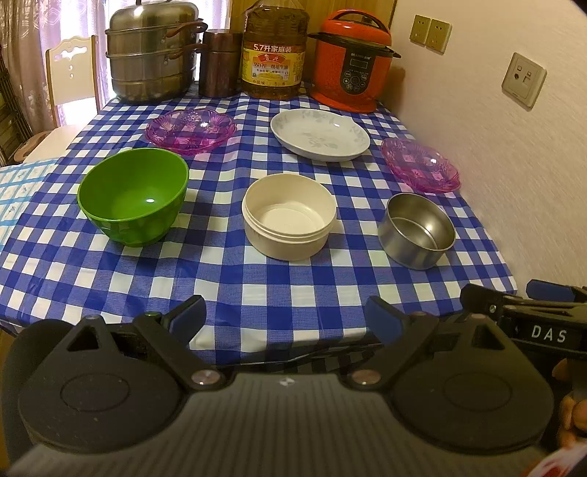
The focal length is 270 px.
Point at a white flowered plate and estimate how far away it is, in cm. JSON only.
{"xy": [320, 133], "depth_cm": 56.5}
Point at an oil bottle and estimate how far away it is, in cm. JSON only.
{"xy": [273, 51], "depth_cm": 57.4}
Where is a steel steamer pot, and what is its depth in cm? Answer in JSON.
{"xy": [154, 51], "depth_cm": 51.5}
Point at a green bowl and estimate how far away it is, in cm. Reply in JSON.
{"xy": [132, 194], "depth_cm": 35.7}
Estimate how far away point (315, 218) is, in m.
0.380
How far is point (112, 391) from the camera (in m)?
0.047
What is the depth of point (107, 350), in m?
0.062
